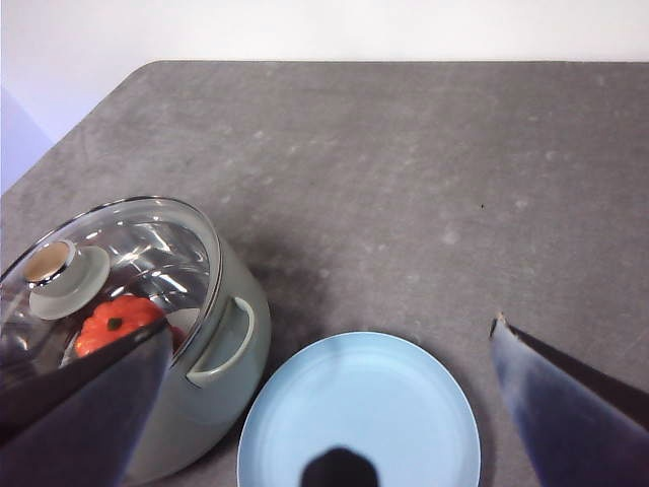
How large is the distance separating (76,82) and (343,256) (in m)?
1.027

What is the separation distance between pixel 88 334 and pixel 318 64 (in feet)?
1.939

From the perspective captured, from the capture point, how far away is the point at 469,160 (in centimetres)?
56.4

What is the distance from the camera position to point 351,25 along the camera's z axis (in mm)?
734

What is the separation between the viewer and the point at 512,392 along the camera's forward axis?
11.7cm

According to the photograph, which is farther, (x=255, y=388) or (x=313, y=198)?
(x=313, y=198)

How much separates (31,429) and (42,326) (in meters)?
0.433

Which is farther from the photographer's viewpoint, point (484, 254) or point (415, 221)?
point (415, 221)

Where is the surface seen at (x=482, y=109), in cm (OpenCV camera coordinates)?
(20.1, -17.9, 61.7)

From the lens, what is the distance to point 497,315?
0.432 m

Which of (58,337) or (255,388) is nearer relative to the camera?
(255,388)

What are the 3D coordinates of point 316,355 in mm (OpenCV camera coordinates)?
(-15, 108, 435)

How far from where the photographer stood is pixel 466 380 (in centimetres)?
40.4

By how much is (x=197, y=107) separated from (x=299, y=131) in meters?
0.239

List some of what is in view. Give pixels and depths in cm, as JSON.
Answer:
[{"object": "pumpkin", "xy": [120, 321], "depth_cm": 40.4}]

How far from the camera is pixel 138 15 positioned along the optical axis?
909 mm

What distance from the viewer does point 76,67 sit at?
112.5 cm

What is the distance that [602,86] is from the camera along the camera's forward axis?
58.4 centimetres
